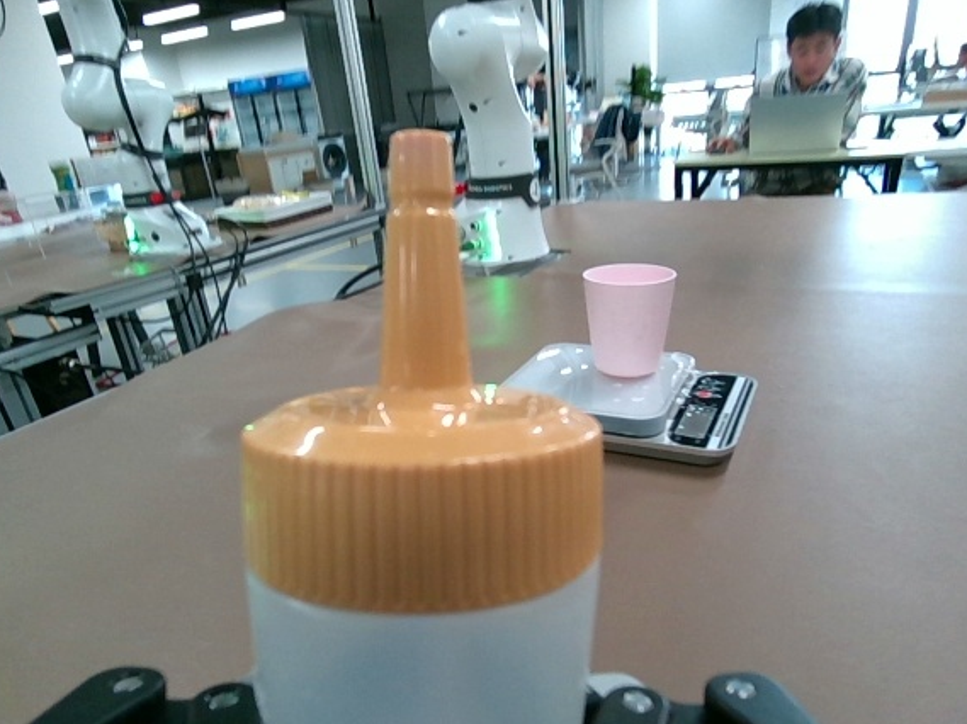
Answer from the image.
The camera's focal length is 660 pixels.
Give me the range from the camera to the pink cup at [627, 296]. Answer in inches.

approx. 20.3 in

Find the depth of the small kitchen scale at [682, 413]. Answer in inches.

approx. 20.7 in

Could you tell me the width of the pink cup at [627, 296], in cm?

approx. 6.5 cm

